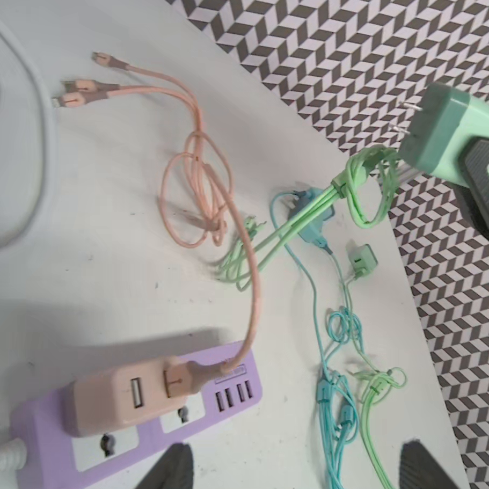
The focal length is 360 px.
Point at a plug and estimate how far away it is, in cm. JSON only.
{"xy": [118, 398], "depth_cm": 16.3}
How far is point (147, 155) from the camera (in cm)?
33.6
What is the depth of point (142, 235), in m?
0.297
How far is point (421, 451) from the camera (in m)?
0.088
